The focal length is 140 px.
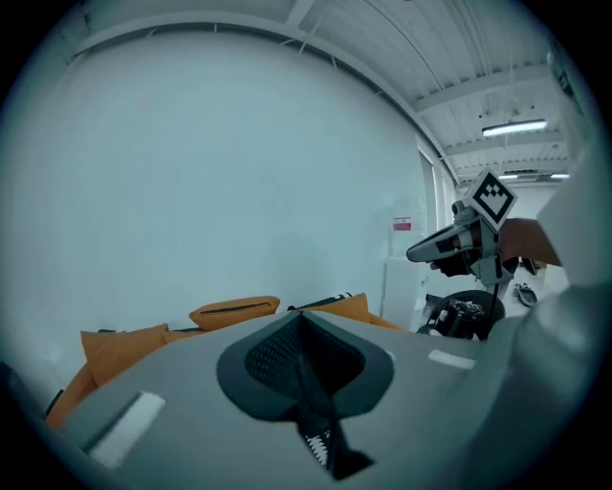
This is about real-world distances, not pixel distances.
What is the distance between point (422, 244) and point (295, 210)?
63.5 centimetres

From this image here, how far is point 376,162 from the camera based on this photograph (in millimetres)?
1079

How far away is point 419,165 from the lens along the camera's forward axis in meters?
1.587

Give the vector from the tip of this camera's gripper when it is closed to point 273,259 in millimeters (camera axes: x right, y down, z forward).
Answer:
(-160, 30, 599)

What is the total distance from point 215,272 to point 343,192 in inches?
34.04

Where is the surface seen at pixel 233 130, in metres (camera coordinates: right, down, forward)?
(-0.353, -0.564, 0.573)

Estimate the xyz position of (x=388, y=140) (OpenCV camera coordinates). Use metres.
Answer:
(0.878, -1.075, 1.193)

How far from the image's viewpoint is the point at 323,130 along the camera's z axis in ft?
2.677

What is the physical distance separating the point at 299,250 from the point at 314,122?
32.58 inches

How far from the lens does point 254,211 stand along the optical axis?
656 mm

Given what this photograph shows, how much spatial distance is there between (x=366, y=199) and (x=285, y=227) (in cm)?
68.1

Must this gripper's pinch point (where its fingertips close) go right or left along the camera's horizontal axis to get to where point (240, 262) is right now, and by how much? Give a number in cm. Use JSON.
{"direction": "left", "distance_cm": 30.2}

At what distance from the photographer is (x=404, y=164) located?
1.354 meters

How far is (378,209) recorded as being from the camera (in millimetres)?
1087

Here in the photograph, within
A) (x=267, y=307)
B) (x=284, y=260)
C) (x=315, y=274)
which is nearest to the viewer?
(x=267, y=307)

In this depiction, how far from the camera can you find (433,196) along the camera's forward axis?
2.301 metres

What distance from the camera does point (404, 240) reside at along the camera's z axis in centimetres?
99.2

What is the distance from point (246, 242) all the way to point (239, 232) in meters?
0.057

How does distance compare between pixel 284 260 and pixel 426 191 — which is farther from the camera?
pixel 426 191

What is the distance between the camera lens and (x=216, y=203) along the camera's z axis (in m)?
0.570

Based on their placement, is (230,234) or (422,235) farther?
(422,235)

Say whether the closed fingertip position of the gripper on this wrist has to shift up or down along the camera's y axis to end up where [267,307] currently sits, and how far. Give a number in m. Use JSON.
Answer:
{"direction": "down", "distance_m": 0.210}

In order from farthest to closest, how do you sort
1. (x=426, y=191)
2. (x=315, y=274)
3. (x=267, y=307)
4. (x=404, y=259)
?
1. (x=426, y=191)
2. (x=404, y=259)
3. (x=315, y=274)
4. (x=267, y=307)

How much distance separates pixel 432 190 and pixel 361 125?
248.7cm

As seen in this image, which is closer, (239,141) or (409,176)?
(239,141)

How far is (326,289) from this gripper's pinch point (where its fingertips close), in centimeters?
80.7

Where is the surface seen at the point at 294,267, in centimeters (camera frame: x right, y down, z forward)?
(-5.5, 13.0, 76.2)
